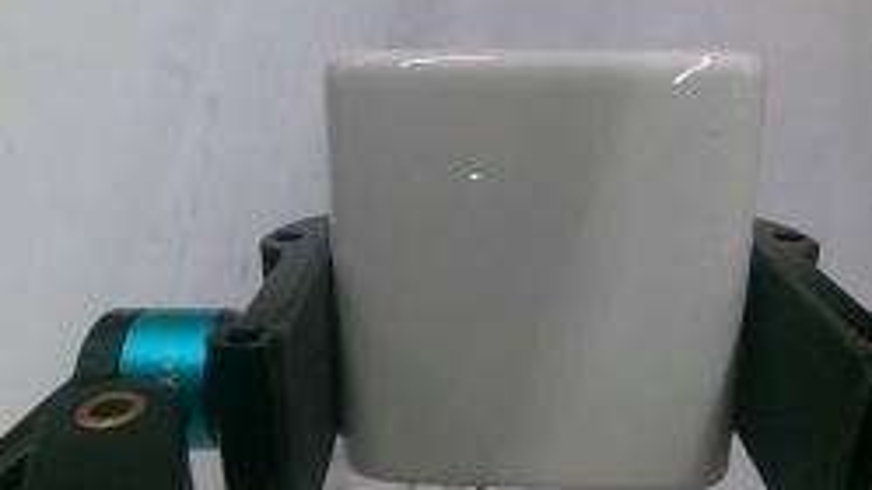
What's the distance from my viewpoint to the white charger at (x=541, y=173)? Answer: Close to 8.6 centimeters.
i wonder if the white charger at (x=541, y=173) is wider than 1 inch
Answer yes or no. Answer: Yes
